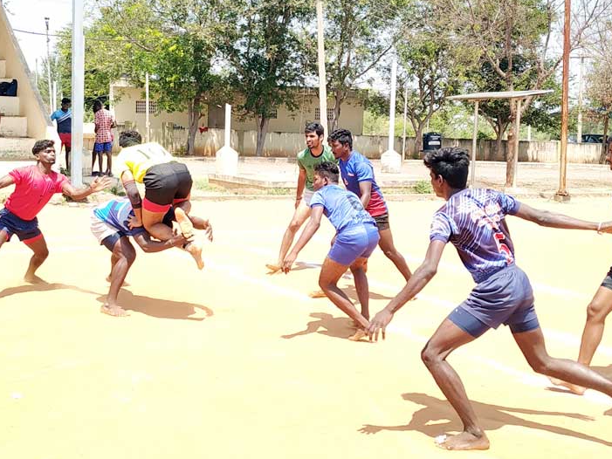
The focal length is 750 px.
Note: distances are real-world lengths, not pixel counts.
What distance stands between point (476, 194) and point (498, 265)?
440mm

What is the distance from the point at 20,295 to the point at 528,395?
516cm

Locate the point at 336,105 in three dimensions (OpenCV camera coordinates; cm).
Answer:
(167, -680, 4099)

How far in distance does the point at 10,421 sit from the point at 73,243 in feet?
21.5

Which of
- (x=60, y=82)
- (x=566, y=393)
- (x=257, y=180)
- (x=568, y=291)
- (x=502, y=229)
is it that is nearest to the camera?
(x=502, y=229)

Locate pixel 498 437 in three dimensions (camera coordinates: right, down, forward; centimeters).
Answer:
(115, 124, 447)

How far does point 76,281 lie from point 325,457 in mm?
5266

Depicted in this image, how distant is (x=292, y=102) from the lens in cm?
4101

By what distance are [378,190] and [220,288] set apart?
2153 mm

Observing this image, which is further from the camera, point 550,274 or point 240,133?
point 240,133

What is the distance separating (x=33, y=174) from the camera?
7.41 meters

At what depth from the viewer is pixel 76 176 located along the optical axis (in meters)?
14.3

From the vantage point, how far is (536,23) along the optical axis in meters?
23.7

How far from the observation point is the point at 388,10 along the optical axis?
39.0 metres

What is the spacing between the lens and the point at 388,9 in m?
38.8

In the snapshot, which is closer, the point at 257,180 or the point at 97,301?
the point at 97,301

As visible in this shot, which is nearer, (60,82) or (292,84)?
(292,84)

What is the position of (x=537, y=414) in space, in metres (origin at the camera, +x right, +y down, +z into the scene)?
(1.52, 1.22, 4.93)

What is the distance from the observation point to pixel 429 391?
17.5ft

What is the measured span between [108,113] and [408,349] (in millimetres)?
12424

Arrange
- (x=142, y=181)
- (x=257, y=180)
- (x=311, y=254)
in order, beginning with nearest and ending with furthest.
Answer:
(x=142, y=181) < (x=311, y=254) < (x=257, y=180)

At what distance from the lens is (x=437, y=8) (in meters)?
23.1

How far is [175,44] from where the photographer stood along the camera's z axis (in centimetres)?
3585
